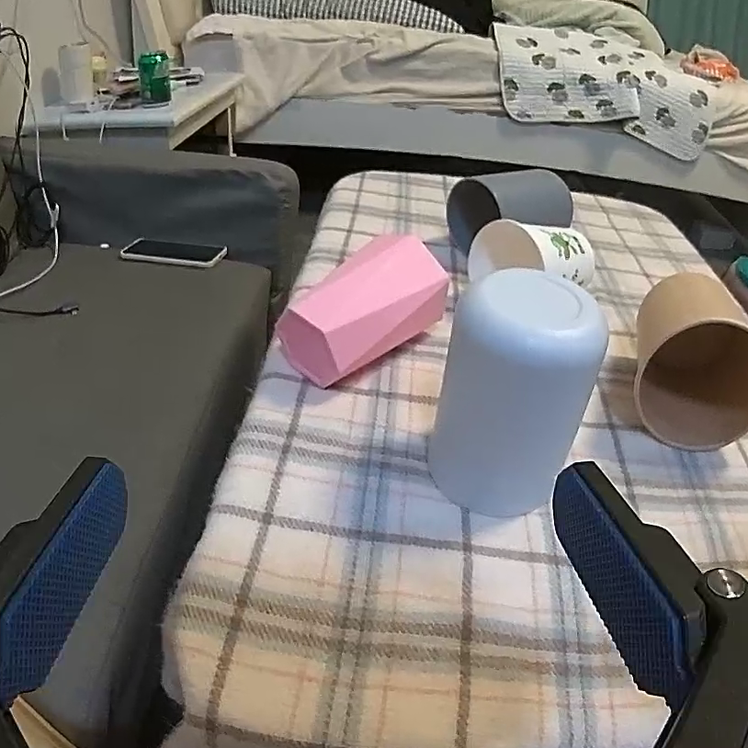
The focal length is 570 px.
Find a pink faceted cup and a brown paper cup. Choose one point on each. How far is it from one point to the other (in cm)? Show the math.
Pink faceted cup: at (365, 306), depth ≈ 31.8 cm
Brown paper cup: at (702, 358), depth ≈ 33.0 cm
Difference across the image ≈ 23.7 cm
Depth difference = 33.0 - 31.8 = 1.2 cm
Total distance = √(difference across the image² + depth difference²) = √(23.7² + 1.2²) = 23.7 cm
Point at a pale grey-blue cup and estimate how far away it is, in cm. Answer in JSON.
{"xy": [514, 390], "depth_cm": 21.7}
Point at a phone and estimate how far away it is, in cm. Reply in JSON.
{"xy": [173, 254], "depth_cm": 87.0}
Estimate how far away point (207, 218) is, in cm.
87.5
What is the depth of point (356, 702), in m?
0.175
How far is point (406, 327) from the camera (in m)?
0.338
